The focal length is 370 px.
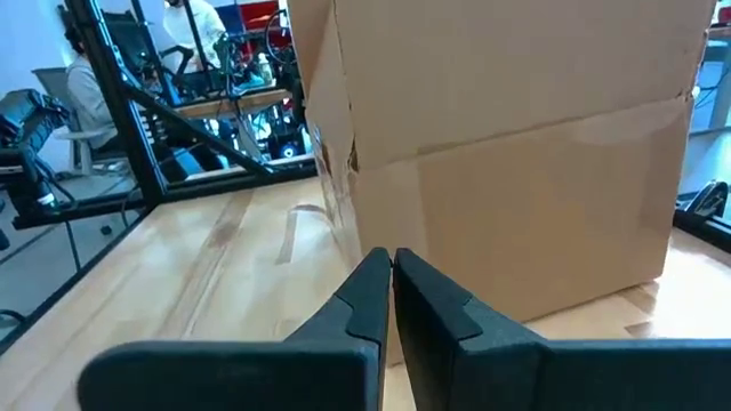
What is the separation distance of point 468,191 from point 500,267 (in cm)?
6.9

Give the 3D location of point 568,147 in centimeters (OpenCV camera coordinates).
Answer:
(12.9, -3.8, 23.5)

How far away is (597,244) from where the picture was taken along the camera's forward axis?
27.7 centimetres

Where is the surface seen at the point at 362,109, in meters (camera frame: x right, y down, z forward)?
(-0.002, -0.051, 0.192)

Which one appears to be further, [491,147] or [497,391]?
[491,147]

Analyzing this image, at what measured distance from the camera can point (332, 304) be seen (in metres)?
0.071

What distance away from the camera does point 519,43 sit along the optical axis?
0.200 meters

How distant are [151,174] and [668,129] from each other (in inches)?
28.70

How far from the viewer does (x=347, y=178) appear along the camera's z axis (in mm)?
212

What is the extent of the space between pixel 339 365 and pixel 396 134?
0.582 ft

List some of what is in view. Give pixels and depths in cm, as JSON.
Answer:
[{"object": "box", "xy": [501, 171], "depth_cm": 23.0}]

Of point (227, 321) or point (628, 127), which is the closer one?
point (628, 127)

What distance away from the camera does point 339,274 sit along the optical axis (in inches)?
16.02

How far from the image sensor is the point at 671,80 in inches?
9.23

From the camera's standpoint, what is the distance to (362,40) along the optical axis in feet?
0.590

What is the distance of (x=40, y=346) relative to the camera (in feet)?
1.163

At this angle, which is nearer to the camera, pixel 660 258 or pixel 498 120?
pixel 498 120

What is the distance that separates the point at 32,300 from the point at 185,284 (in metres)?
0.181
